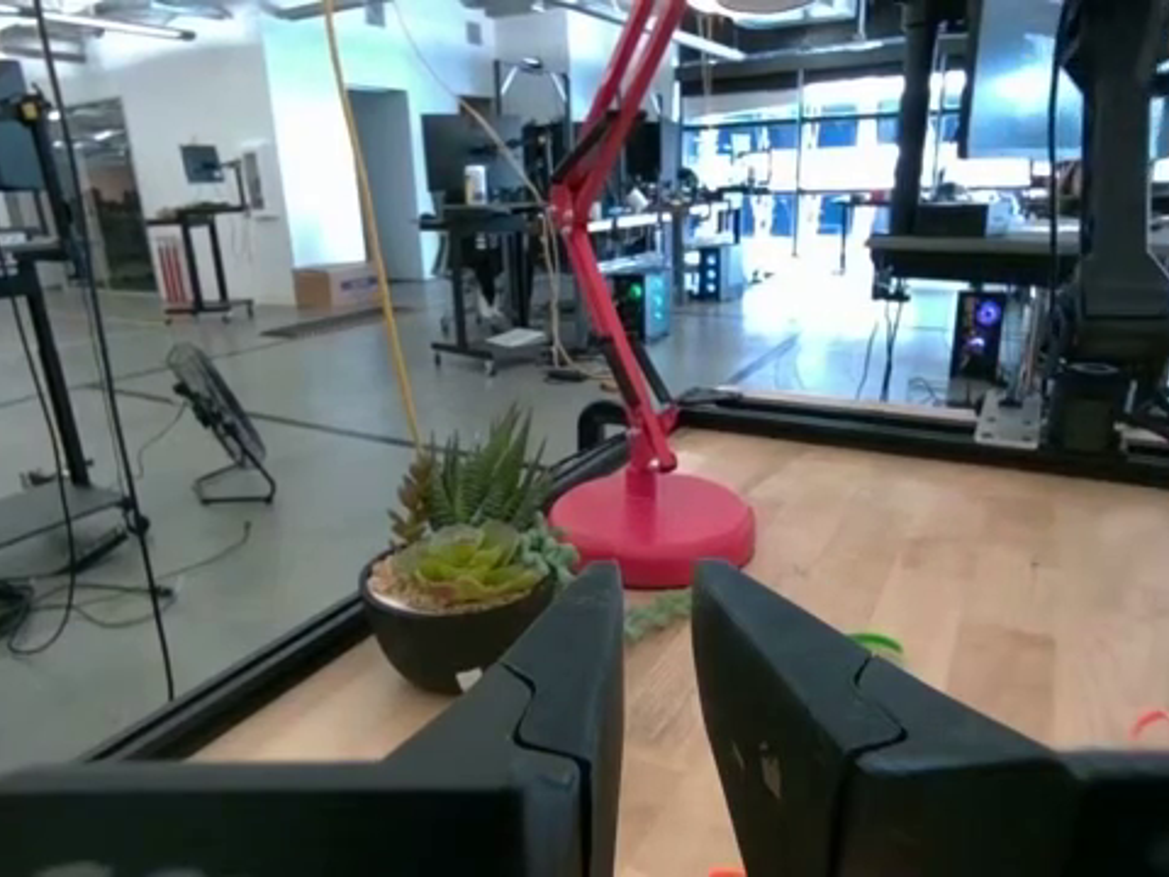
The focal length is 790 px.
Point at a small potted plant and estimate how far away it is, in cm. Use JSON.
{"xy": [471, 571], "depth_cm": 38.0}
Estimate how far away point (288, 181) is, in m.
4.93
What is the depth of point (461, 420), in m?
3.24
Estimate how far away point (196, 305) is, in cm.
500.5
